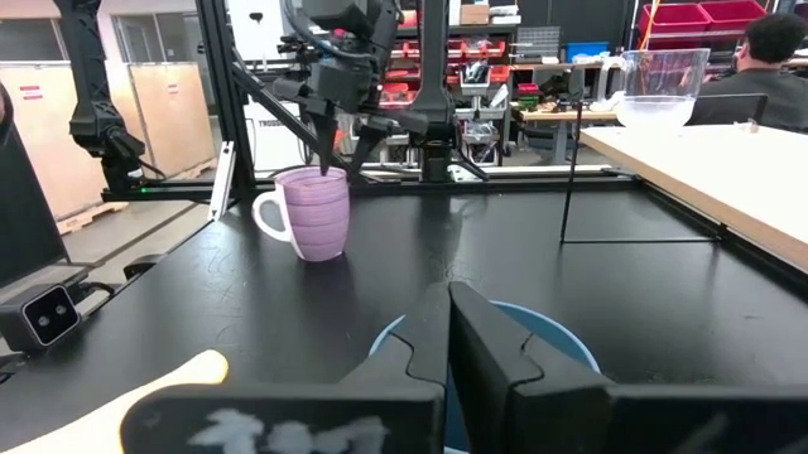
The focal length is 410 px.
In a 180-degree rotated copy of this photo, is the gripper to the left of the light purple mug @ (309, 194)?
Yes.
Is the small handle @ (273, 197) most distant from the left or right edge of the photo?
Right.
